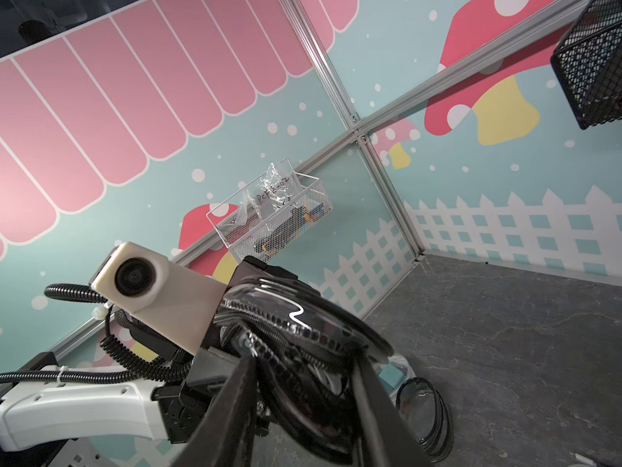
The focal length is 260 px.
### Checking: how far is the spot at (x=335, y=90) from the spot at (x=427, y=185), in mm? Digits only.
359

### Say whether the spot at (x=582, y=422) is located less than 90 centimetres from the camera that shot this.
yep

